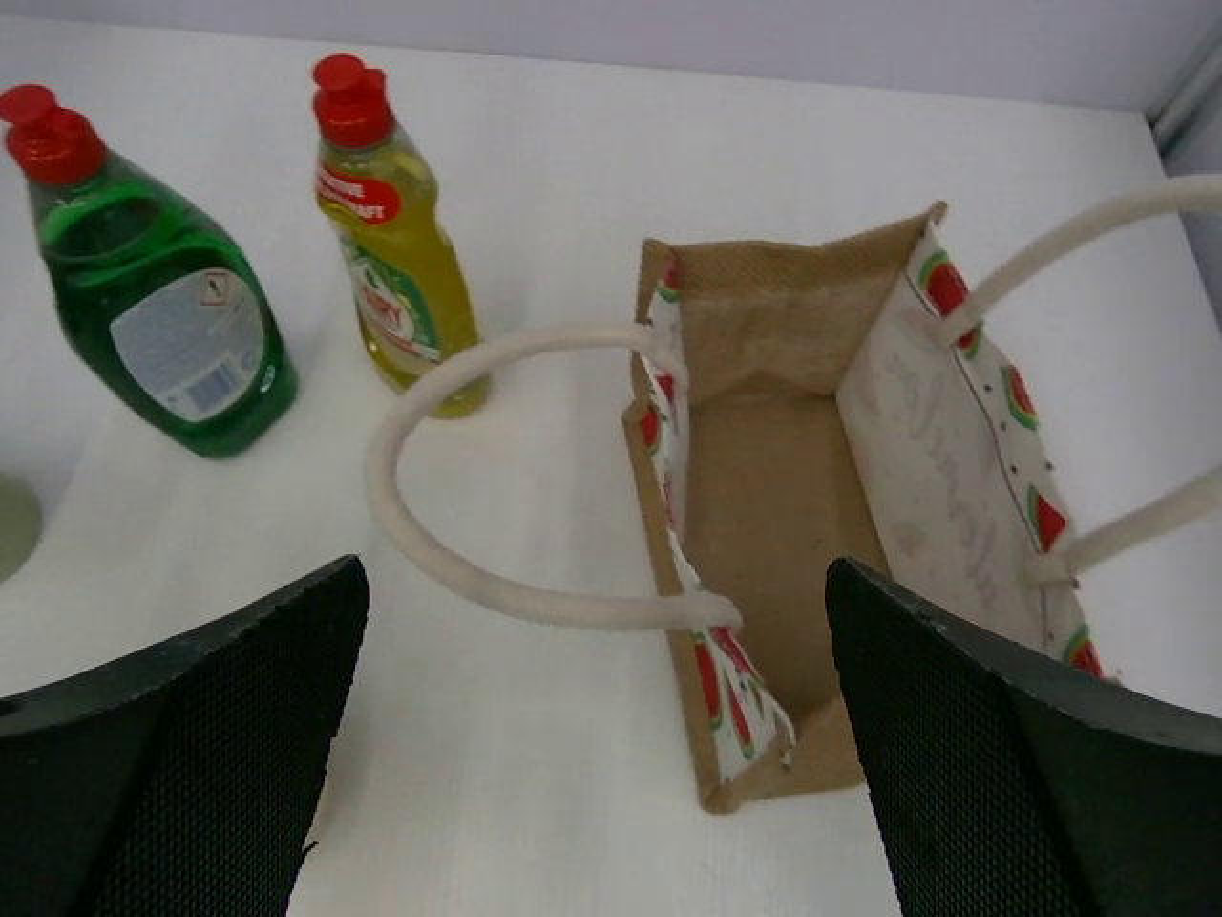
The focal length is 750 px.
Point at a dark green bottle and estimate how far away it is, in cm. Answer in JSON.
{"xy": [159, 297], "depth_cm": 33.5}
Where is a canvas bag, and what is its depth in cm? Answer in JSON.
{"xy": [778, 363], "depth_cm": 40.0}
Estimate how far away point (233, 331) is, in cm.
38.2
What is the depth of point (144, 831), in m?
0.08
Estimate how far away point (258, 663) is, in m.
0.10
